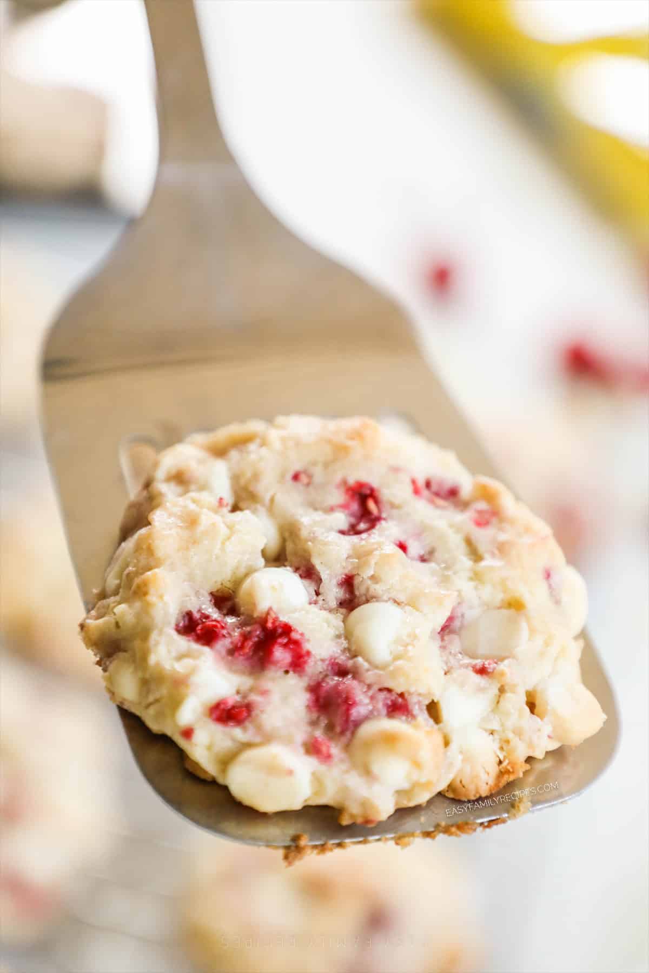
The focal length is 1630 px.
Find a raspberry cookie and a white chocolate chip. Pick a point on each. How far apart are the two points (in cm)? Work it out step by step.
Raspberry cookie: at (343, 619), depth ≈ 22.1 cm
White chocolate chip: at (397, 752), depth ≈ 20.5 cm
Difference in the image plane ≈ 1.7 cm
Depth difference = 22.1 − 20.5 = 1.6 cm
Distance = √(difference in the image plane² + depth difference²) = √(1.7² + 1.6²) = 2.3 cm
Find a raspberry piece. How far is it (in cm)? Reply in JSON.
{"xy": [272, 645], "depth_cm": 21.2}
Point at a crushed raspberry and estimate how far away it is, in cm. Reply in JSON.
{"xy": [352, 700], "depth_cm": 21.0}
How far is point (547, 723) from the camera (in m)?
0.22
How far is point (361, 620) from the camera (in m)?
0.22
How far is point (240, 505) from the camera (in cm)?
23.7
